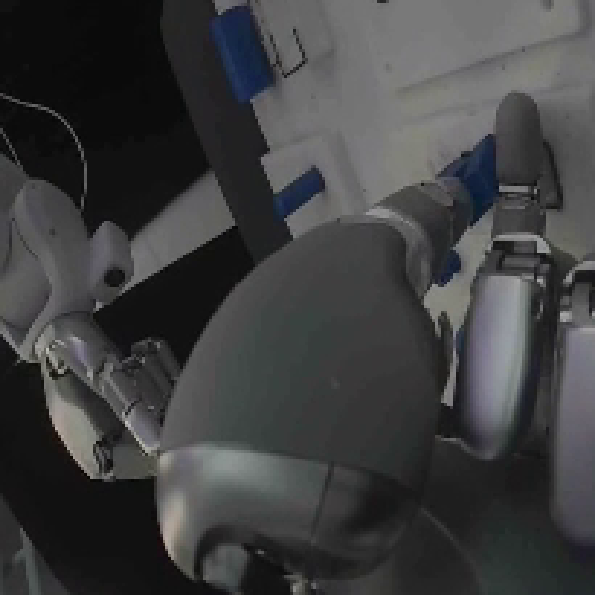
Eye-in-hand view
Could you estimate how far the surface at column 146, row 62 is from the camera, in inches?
I'd say 50 inches.
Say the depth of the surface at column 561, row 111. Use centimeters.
10 centimeters, roughly.
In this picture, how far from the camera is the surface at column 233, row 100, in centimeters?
44 centimeters, roughly.
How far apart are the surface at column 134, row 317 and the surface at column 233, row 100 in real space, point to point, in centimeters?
I'd say 101 centimeters.
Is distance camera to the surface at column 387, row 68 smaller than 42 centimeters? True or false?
true
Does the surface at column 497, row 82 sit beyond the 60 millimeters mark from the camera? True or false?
true
